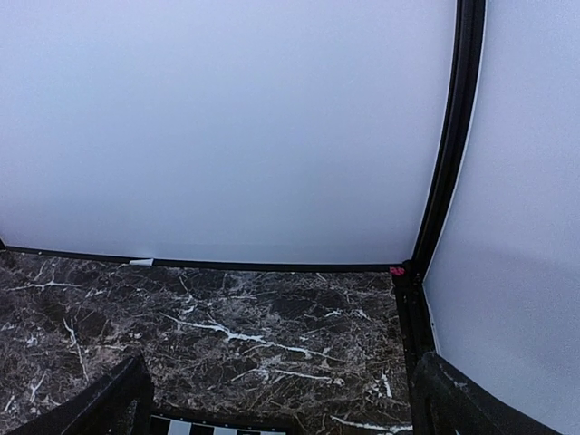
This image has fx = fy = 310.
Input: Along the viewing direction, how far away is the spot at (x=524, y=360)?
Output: I'd estimate 227 millimetres.
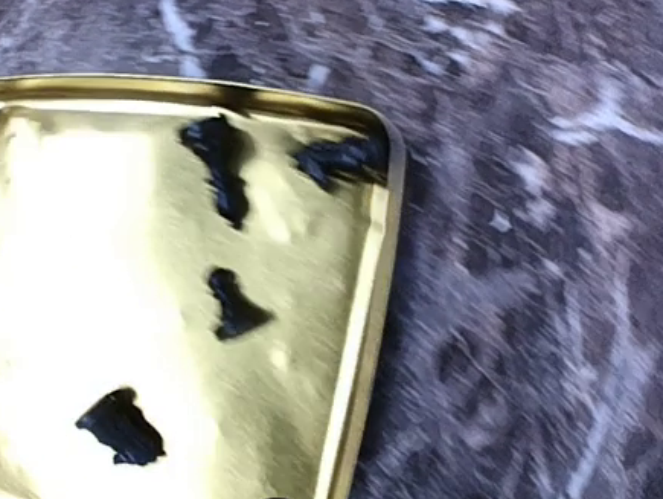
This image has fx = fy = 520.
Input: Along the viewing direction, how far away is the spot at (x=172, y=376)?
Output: I'd estimate 169 millimetres.
